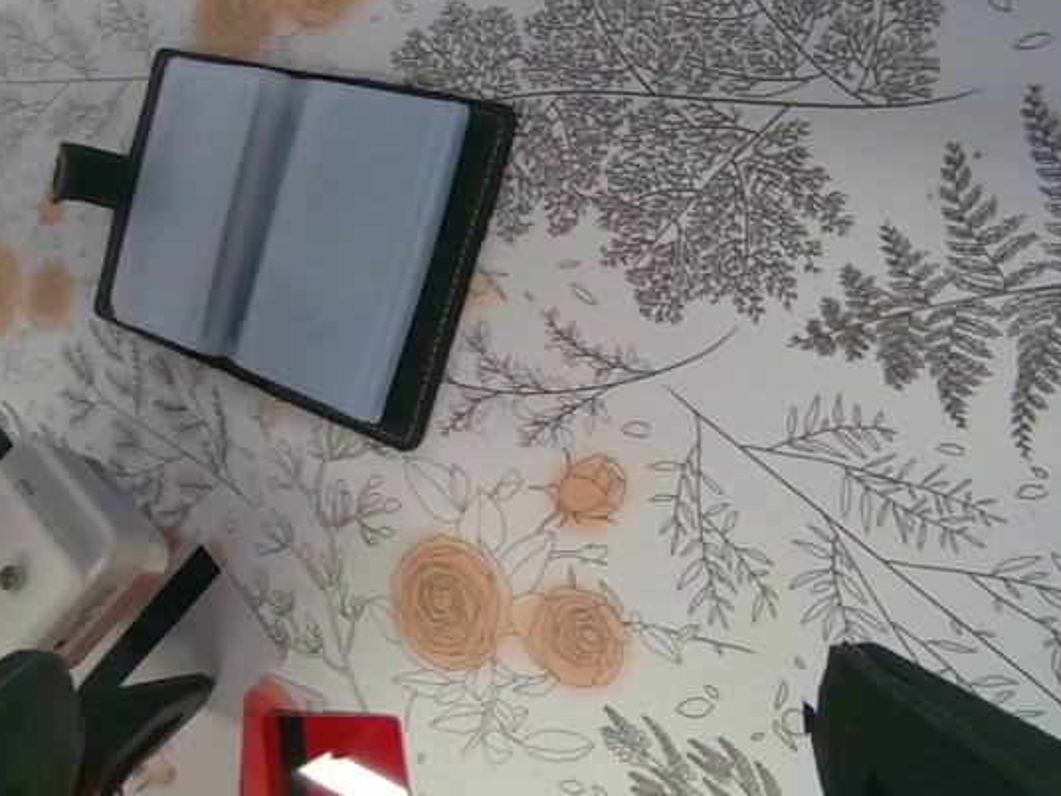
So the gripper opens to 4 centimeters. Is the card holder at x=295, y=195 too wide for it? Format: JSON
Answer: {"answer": true}
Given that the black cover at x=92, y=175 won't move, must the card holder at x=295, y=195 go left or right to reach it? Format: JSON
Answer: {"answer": "left"}
